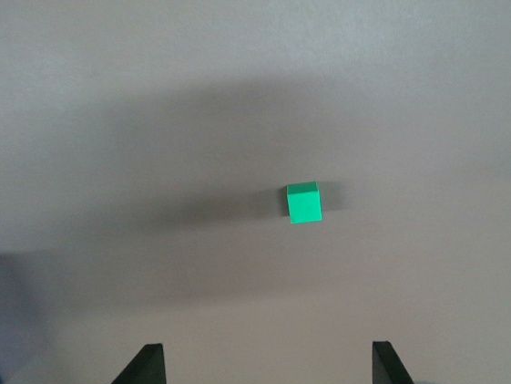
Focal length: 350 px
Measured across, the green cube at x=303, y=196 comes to 3.5 cm.
